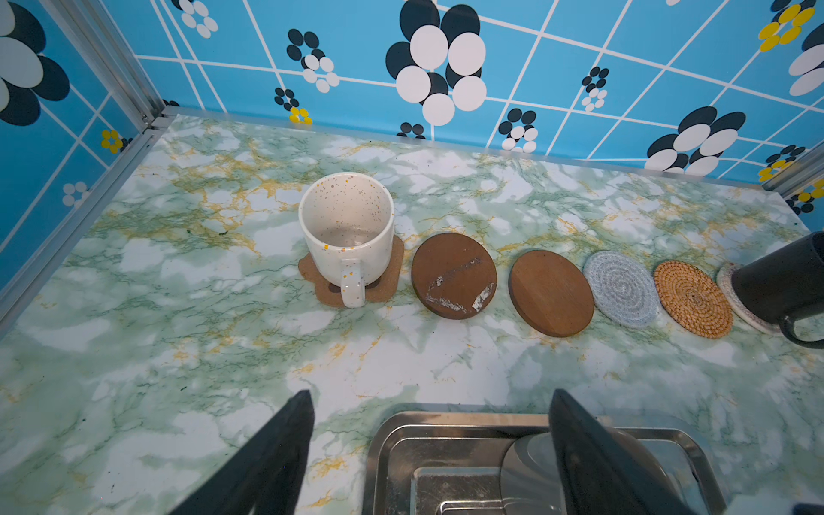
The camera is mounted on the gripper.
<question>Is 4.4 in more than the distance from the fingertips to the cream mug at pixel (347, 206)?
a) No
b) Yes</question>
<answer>a</answer>
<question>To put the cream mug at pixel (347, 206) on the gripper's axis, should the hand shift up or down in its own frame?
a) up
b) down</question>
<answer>b</answer>
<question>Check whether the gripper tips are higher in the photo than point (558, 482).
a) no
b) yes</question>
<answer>b</answer>
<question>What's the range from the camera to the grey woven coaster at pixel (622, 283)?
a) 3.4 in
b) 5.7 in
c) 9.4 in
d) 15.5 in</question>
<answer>d</answer>
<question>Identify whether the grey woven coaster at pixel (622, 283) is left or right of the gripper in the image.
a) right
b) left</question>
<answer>a</answer>
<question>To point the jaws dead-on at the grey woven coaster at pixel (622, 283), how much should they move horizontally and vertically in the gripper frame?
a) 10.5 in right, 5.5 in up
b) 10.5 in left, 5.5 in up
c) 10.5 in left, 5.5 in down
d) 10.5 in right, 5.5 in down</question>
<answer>d</answer>
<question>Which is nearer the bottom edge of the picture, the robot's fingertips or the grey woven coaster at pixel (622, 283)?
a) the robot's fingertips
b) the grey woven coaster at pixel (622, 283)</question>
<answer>a</answer>
